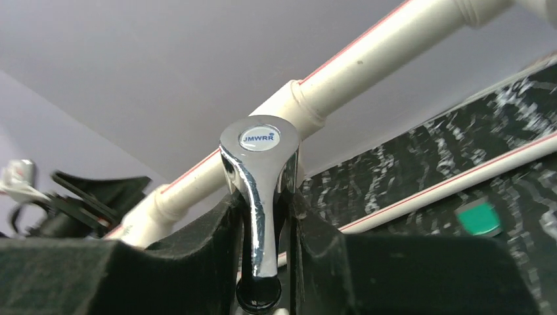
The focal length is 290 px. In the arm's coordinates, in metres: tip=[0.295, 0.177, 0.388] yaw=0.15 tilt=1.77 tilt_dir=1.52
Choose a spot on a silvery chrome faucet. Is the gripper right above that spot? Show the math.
Silvery chrome faucet: pixel (260, 139)
Going straight down, the gripper lands at: (264, 194)
Gap right in the picture ≈ 0.015 m
Gap up in the picture ≈ 0.015 m
Picture right, in the arm's axes = (cos(yaw), sin(yaw)) = (cos(0.15), sin(0.15)) = (0.989, 0.149)
Picture up, in the arm's axes = (-sin(yaw), cos(yaw)) = (-0.149, 0.989)
Move = gap right · picture right + gap up · picture up = 0.015 · (0.989, 0.149) + 0.015 · (-0.149, 0.989) = (0.013, 0.017) m
Target = tip + move = (0.295, 0.177) + (0.013, 0.017) = (0.308, 0.194) m
Distance to move = √(0.013² + 0.017²) = 0.021 m
Lined up (within 0.02 m)? 0.021 ≥ 0.02, so no
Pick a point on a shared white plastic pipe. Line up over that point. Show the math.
Shared white plastic pipe: pixel (424, 20)
Going straight down, the gripper lands at: (264, 194)
Gap right in the picture ≈ 0.107 m
Gap up in the picture ≈ 0.021 m
Picture right, in the arm's axes = (cos(yaw), sin(yaw)) = (cos(0.15), sin(0.15)) = (0.989, 0.149)
Picture up, in the arm's axes = (-sin(yaw), cos(yaw)) = (-0.149, 0.989)
Move = gap right · picture right + gap up · picture up = 0.107 · (0.989, 0.149) + 0.021 · (-0.149, 0.989) = (0.103, 0.037) m
Target = tip + move = (0.295, 0.177) + (0.103, 0.037) = (0.398, 0.214) m
Distance to move = √(0.103² + 0.037²) = 0.109 m
Lined up to begin with (within 0.02 m)? 0.109 ≥ 0.02, so no
